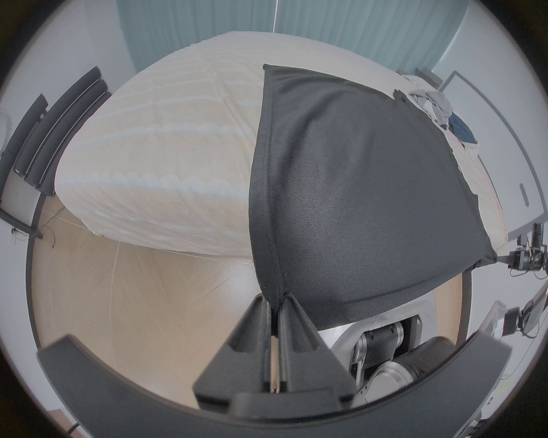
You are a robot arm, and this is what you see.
Work out how far the spot at pixel (255, 144) is from the camera's viewpoint. Measure in centimeters.
Answer:
15.1 centimeters
Find the distance between the spot at pixel (161, 297) and the camera. Measure in centimeters.
Answer:
43.2 centimeters
How far away does the spot at pixel (292, 84) sit from the point where this was shot (centimeters)?
Answer:
18.5 centimeters
Let me check the distance from the spot at pixel (161, 297) to the spot at pixel (273, 124). Measure in centimeters.
Answer:
64.0 centimeters
Check which of the spot at pixel (219, 98) and the spot at pixel (286, 133) is farther from the camera.
Answer:
The spot at pixel (219, 98)
